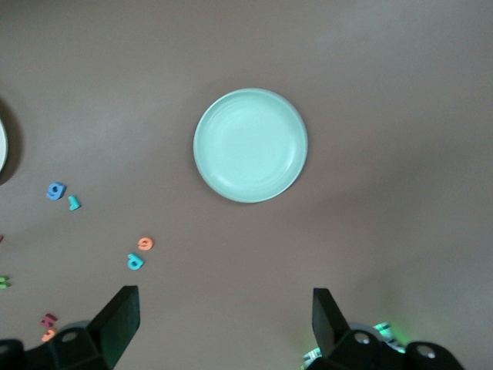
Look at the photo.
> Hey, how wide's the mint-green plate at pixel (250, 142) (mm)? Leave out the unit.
201
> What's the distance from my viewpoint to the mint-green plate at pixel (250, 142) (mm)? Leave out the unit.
547
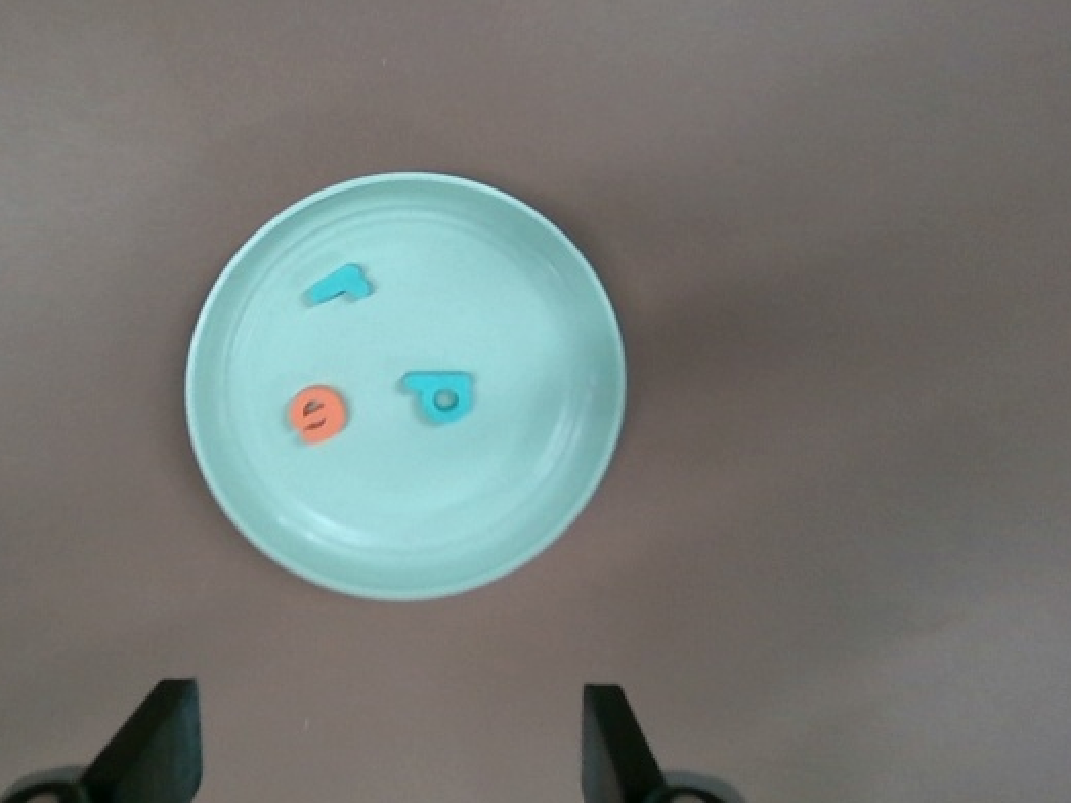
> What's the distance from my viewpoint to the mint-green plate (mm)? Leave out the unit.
396
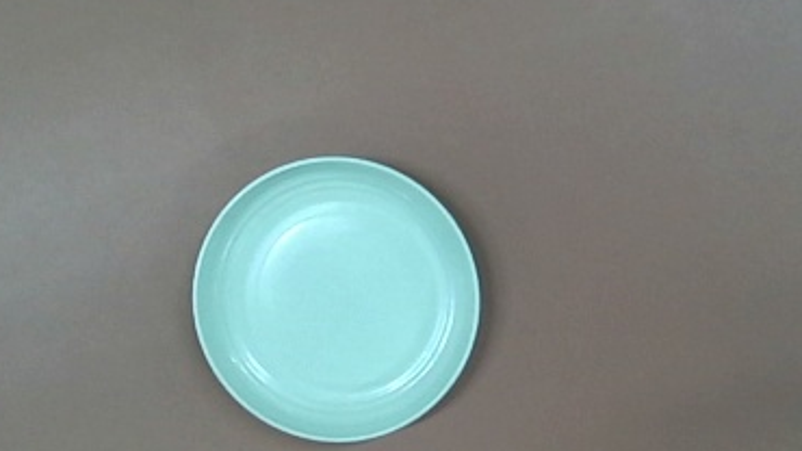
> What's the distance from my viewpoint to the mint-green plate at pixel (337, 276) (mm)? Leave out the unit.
600
